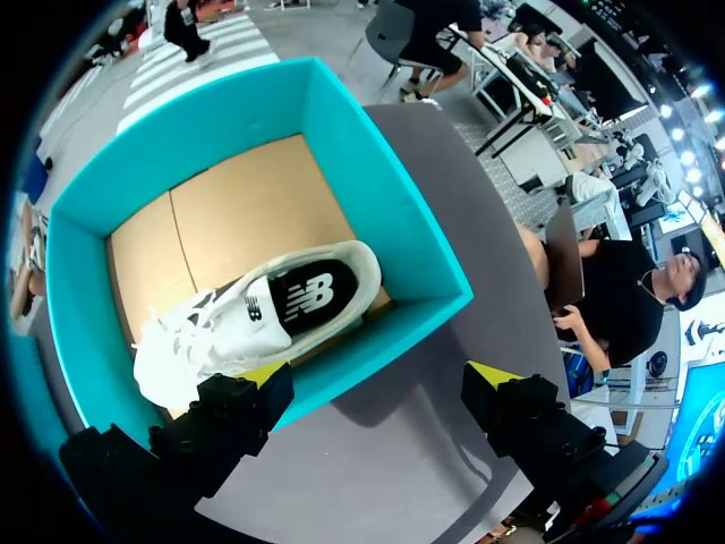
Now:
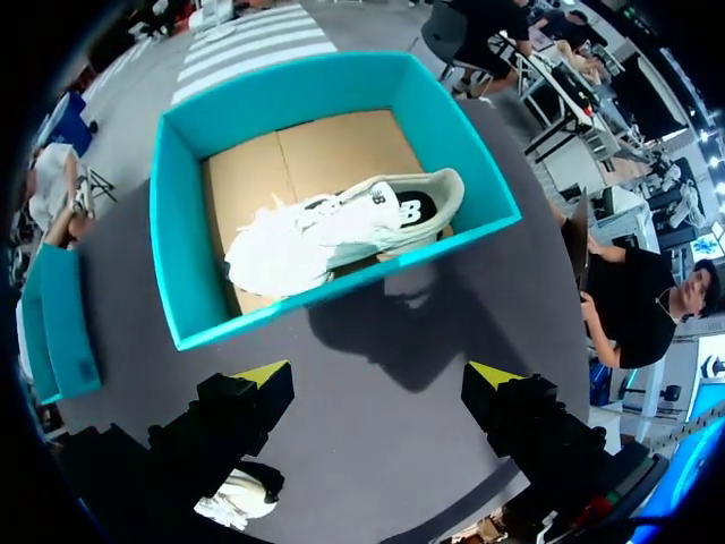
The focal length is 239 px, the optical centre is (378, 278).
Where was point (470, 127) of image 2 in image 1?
[393, 158]
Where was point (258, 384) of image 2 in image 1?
on the gripper
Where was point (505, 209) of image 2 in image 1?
[451, 284]
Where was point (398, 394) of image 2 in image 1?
[347, 476]
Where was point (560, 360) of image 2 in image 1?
hidden
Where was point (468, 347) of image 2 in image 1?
[420, 420]
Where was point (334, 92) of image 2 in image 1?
[222, 130]
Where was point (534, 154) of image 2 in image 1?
[490, 150]
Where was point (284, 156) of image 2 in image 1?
[178, 228]
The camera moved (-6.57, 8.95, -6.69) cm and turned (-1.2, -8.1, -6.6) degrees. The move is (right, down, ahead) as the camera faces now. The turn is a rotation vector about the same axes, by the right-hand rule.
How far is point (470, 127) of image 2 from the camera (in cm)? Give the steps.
Match in image 1: (393, 158)
Lens distortion: too large to triangulate
Depth by eye ≈ 23.5 cm
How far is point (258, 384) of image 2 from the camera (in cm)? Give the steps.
Match in image 1: it moves with the camera, so can't triangulate
Depth by eye ≈ 7.5 cm
